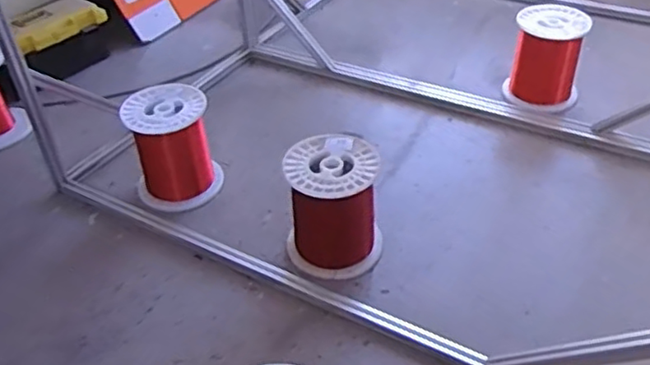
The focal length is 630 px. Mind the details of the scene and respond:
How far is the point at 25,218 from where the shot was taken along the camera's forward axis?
149.3 cm

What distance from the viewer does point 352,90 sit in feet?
6.024

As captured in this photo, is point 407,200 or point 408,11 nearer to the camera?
point 407,200

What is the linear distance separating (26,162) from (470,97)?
47.60 inches

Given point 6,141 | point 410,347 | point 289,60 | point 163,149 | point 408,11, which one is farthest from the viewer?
point 408,11

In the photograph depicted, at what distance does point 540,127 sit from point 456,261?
580 mm

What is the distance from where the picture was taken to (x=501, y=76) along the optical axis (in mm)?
1952

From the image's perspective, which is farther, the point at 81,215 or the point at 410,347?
the point at 81,215

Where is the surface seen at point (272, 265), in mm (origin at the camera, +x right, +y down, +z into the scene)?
(-114, 181, 1371)

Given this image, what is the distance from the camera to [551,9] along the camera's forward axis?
1693 millimetres

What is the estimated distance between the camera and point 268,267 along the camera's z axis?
4.414 feet

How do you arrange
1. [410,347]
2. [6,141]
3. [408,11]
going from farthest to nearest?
1. [408,11]
2. [6,141]
3. [410,347]

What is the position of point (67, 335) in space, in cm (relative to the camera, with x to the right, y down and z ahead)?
(-51.1, 30.4, 124.0)

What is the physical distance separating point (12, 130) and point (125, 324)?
799mm

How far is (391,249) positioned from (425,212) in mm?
145

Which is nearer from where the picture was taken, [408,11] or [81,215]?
[81,215]

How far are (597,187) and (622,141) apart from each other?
0.129 meters

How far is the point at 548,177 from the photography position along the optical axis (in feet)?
5.345

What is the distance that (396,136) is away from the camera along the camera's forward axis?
5.471 ft

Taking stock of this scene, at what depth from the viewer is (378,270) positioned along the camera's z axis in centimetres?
132.4

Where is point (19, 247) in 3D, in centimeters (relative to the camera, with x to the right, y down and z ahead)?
(-70.3, 15.0, 143.9)

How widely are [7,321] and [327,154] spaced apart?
73.4 cm

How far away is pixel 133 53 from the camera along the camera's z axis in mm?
2146
